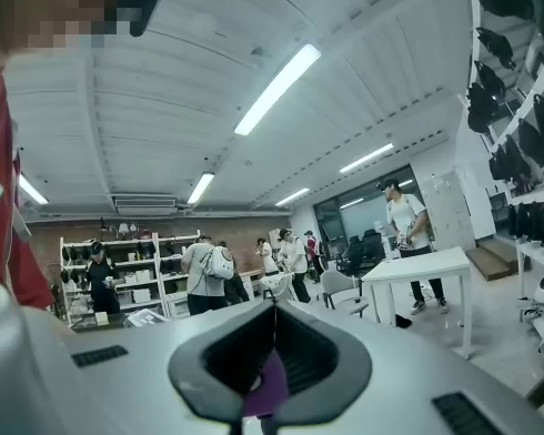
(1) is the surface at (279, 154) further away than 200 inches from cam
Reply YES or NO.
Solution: NO
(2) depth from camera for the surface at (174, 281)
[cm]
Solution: 326.0 centimeters
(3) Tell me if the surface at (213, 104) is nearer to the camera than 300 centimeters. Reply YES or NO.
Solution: YES
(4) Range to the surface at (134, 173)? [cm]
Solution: 252.5 centimeters
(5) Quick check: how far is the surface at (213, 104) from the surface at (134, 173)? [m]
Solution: 2.021 meters
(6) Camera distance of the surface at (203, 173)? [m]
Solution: 2.559 meters
